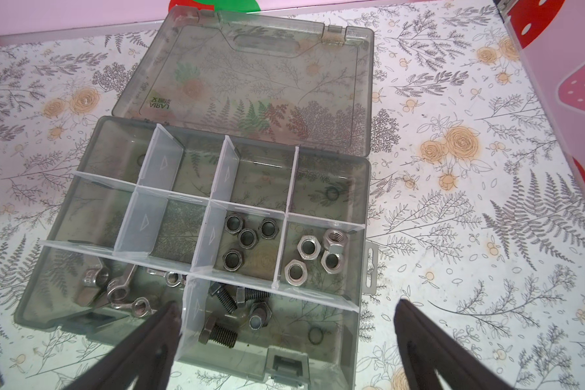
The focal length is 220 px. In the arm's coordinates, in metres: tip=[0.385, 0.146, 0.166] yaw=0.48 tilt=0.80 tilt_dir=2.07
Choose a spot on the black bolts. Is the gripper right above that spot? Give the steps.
Black bolts: at (222, 300)
Spot straight below the gripper: (291, 294)
Gap right in the image: about -0.069 m
Gap up in the image: about -0.009 m
Image right, in the arm's axes = (cos(yaw), sin(yaw)) = (cos(0.48), sin(0.48)) = (0.887, 0.462)
Image up, in the arm's axes = (-sin(yaw), cos(yaw)) = (-0.462, 0.887)
Move = gap right * image right + gap up * image up = -0.069 * (0.887, 0.462) + (-0.009) * (-0.462, 0.887) = (-0.057, -0.040) m
Target = tip + move = (0.385, 0.146) + (-0.057, -0.040) = (0.328, 0.106) m
Length of the move = sqrt((-0.057)^2 + (-0.040)^2) = 0.070 m
Lined up (within 0.02 m)? 0.070 >= 0.02, so no
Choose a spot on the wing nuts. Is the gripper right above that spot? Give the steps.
Wing nuts: at (119, 291)
Spot straight below the gripper: (291, 294)
Gap right in the image: about -0.177 m
Gap up in the image: about -0.002 m
Image right, in the arm's axes = (cos(yaw), sin(yaw)) = (cos(0.48), sin(0.48)) = (0.887, 0.462)
Image up, in the arm's axes = (-sin(yaw), cos(yaw)) = (-0.462, 0.887)
Move = gap right * image right + gap up * image up = -0.177 * (0.887, 0.462) + (-0.002) * (-0.462, 0.887) = (-0.156, -0.084) m
Target = tip + move = (0.385, 0.146) + (-0.156, -0.084) = (0.229, 0.062) m
Length of the move = sqrt((-0.156)^2 + (-0.084)^2) = 0.177 m
Lined up (within 0.02 m)? 0.177 >= 0.02, so no
